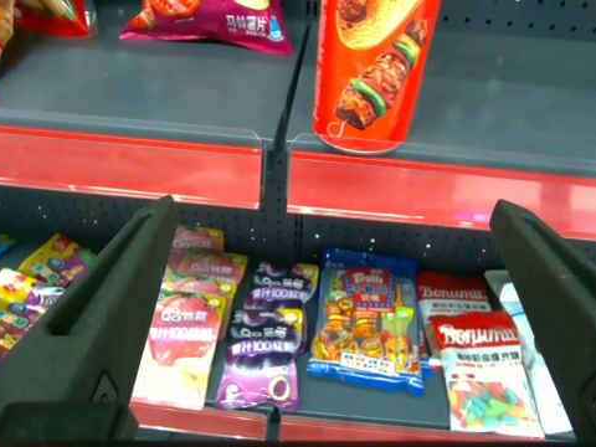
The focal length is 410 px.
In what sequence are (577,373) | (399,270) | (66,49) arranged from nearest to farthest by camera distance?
1. (577,373)
2. (66,49)
3. (399,270)

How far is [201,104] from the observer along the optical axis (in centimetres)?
29.7

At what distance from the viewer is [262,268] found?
2.238ft

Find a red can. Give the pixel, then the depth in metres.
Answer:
(375, 68), 0.220 metres

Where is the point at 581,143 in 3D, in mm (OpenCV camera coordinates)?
(199, -56, 281)

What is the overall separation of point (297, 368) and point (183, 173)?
1.273 ft

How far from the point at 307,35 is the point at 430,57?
0.131 meters

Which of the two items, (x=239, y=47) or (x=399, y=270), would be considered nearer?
(x=239, y=47)

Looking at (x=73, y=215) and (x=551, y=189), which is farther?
(x=73, y=215)

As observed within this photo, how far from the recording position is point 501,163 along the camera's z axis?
25.0cm

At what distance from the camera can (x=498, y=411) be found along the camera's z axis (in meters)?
0.535

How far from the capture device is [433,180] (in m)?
0.250

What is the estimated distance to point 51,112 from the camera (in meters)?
0.276

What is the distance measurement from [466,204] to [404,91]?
0.266 ft

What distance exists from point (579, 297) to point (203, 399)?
0.525 m

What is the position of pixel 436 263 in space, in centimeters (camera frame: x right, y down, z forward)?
(24.3, 7.1, 71.2)

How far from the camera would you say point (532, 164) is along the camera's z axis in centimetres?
25.1

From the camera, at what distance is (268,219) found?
2.291 ft
